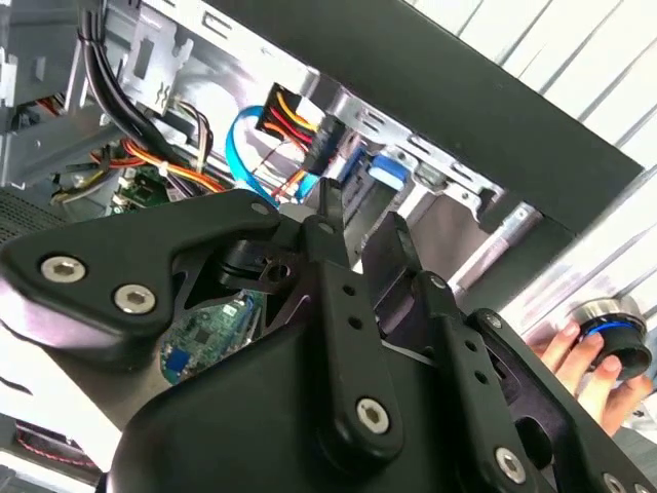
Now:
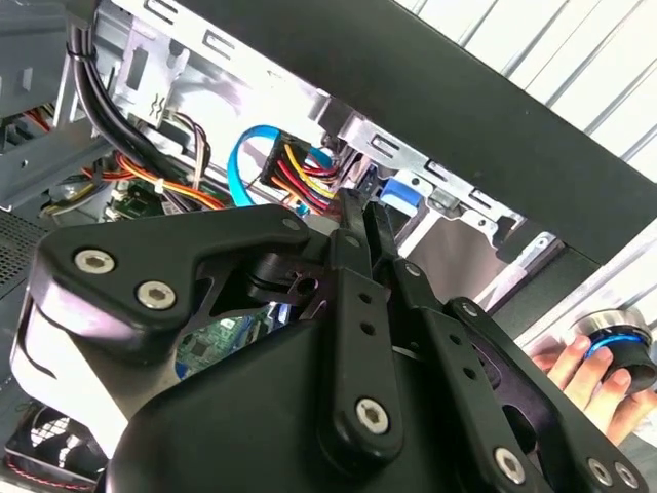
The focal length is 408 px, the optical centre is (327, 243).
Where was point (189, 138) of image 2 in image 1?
[193, 128]
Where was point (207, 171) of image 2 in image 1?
[210, 159]
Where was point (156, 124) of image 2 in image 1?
[161, 112]
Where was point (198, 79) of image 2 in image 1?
[202, 70]
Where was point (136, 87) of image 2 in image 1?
[142, 76]
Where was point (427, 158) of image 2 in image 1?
[410, 132]
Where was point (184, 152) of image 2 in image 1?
[188, 142]
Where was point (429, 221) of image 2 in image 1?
[416, 196]
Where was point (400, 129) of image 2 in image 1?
[386, 104]
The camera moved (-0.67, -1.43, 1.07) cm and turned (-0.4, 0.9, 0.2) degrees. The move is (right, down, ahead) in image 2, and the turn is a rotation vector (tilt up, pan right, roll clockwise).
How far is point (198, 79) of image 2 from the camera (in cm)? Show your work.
Match in image 1: (202, 70)
Lens distortion: small
Without the rotation = (202, 70) rotated by (0.4, -0.9, -0.2) degrees = (194, 66)
Disparity in y = 66 - 79 = -13 px
Pixels from centre = 66 - 243 = -177 px
Depth = (focal length * move down - pixels from centre * move ahead) / disparity = (408 * (-1.43) - (-177) * 1.07) / (-13) = (-583.44 - (-189.39)) / (-13) = -394.05 / (-13) = 30.3 cm
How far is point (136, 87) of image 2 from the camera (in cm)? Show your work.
Match in image 1: (142, 76)
Lens distortion: small
Without the rotation = (142, 76) rotated by (0.4, -0.9, -0.2) degrees = (133, 72)
Disparity in y = 72 - 87 = -15 px
Pixels from centre = 72 - 243 = -171 px
Depth = (focal length * move down - pixels from centre * move ahead) / disparity = (408 * (-1.43) - (-171) * 1.07) / (-15) = (-583.44 - (-182.97)) / (-15) = -400.47 / (-15) = 26.7 cm
